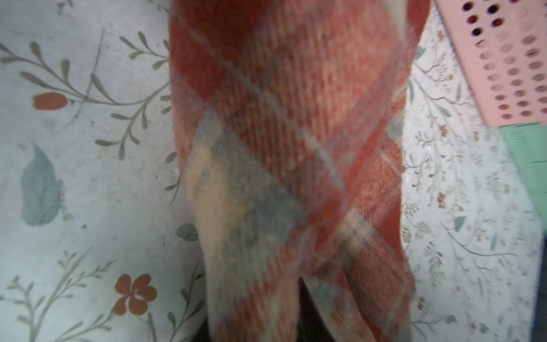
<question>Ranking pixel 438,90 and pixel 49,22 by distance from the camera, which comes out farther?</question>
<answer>pixel 438,90</answer>
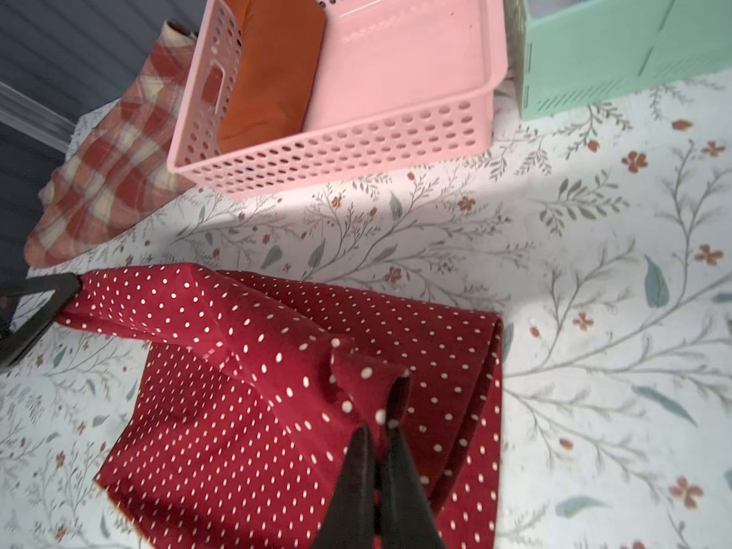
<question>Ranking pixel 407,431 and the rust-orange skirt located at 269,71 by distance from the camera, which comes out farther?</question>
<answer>rust-orange skirt located at 269,71</answer>
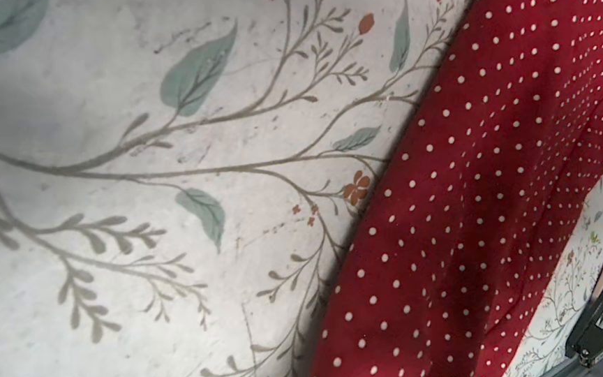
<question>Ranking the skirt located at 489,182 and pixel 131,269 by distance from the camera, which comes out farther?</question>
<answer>skirt located at 489,182</answer>
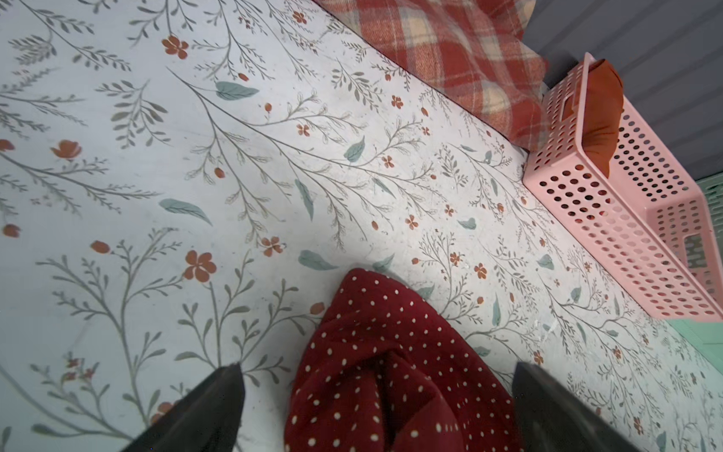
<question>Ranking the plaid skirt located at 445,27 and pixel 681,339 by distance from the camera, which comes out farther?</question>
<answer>pixel 681,339</answer>
